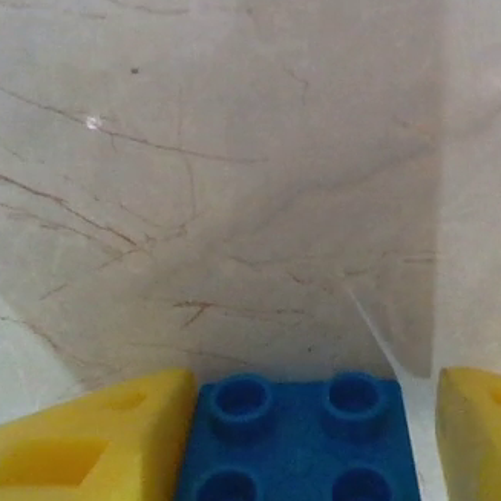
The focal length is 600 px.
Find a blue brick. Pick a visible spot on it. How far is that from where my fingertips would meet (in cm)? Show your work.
Where the fingertips would meet: pixel (316, 399), depth ≈ 9.3 cm
Blue brick: pixel (287, 460), depth ≈ 7.9 cm
Ahead = object depth − fingertip depth = 7.9 − 9.3 = -1.4 cm
Right of the fingertips ≈ -0.4 cm
Down from the fingertips ≈ 0.3 cm
Straight-line distance = √(ahead² + right² + down²) = √((-1.4)² + (-0.4)² + 0.3²) = 1.5 cm
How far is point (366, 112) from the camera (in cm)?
7.6
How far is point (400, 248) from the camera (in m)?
0.084
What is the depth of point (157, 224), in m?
0.083
